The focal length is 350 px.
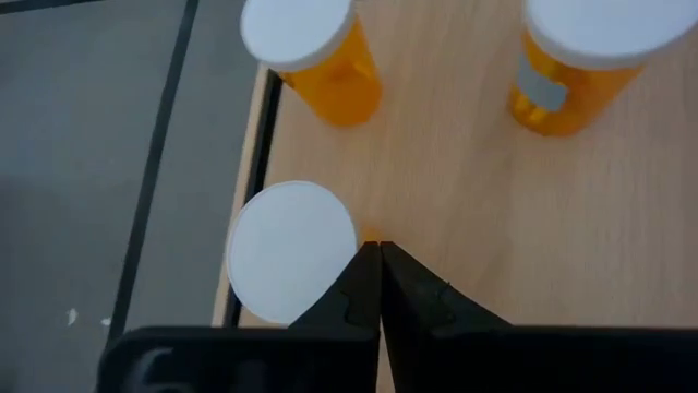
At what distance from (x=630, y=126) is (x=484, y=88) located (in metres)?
0.061

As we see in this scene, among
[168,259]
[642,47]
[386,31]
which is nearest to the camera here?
[642,47]

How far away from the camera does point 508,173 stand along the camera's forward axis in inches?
6.13

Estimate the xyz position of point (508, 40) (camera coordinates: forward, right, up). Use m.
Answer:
(0.167, 0.075, 0.076)

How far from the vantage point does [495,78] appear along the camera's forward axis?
16.5 cm

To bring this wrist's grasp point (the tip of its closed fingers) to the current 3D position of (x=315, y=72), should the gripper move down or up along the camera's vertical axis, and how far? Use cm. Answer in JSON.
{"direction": "up", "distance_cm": 6.7}

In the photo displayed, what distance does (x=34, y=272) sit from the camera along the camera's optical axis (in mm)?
1485

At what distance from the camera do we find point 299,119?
0.633 ft

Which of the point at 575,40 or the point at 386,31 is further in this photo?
the point at 386,31

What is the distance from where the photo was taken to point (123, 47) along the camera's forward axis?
5.369 feet

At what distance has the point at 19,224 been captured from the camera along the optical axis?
1572 millimetres

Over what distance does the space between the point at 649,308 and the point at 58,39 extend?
244.9cm

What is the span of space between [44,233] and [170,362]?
6.532 ft

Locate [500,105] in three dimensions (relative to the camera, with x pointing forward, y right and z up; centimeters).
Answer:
(16.2, 6.9, 4.3)

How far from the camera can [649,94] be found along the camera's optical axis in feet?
0.478

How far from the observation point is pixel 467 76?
170mm

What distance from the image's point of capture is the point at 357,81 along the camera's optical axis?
0.503 feet

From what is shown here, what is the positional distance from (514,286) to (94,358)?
5.395ft

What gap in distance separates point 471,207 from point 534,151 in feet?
0.121

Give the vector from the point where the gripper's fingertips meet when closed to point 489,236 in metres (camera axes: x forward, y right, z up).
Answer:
(0.043, 0.050, 0.003)

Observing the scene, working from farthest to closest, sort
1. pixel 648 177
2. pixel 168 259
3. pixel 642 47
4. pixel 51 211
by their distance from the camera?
pixel 51 211
pixel 168 259
pixel 648 177
pixel 642 47

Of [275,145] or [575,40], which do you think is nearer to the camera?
[575,40]

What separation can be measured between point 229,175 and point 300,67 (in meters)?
1.255

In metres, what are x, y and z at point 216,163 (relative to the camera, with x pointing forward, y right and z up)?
(1.335, -0.511, 0.138)

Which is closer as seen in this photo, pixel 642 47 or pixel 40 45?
pixel 642 47

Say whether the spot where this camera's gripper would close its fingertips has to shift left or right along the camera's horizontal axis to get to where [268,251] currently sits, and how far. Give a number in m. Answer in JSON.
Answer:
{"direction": "left", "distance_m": 0.035}

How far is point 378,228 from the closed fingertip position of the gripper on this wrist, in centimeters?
5.8
